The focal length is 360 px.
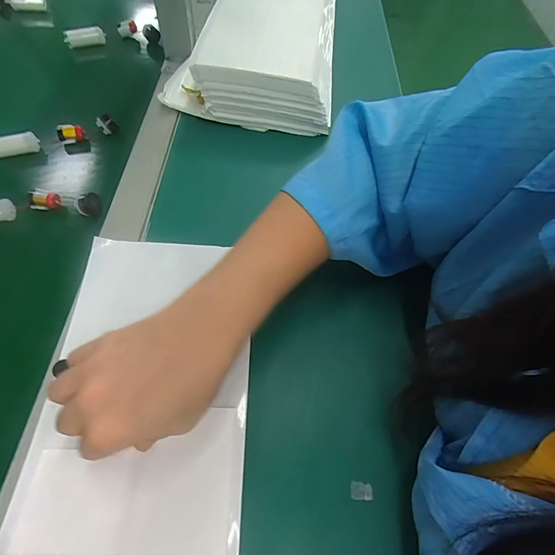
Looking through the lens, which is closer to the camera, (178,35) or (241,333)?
(241,333)

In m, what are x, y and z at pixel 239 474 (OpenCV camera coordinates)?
(-0.027, 0.140, 0.254)

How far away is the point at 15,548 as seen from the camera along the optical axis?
0.218 meters

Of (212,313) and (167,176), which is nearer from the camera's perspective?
(212,313)

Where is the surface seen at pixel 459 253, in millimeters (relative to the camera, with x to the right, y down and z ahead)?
(125, -16, 244)

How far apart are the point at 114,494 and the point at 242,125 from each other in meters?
0.397

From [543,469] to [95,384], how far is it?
9.45 inches

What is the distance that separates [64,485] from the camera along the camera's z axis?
0.239 metres

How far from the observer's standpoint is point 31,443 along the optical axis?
0.256 metres

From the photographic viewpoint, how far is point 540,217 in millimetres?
195

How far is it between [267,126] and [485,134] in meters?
0.288

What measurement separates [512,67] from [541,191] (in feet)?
0.294

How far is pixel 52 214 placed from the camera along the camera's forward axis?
369 mm

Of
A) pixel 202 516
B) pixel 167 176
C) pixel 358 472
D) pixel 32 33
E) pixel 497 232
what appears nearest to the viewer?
pixel 497 232

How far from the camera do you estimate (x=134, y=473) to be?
9.80 inches

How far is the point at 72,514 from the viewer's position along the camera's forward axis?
9.10 inches

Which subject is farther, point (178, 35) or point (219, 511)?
point (178, 35)

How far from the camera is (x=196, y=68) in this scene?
40.2 centimetres

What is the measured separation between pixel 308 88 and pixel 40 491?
443mm

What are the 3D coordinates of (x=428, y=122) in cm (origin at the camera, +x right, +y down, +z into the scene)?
(10.0, -10.3, 23.7)

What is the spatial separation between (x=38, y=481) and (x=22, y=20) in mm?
686

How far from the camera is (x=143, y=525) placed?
0.772ft

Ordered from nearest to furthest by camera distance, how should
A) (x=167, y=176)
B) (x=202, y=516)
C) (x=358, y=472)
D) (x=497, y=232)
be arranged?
(x=497, y=232)
(x=202, y=516)
(x=358, y=472)
(x=167, y=176)
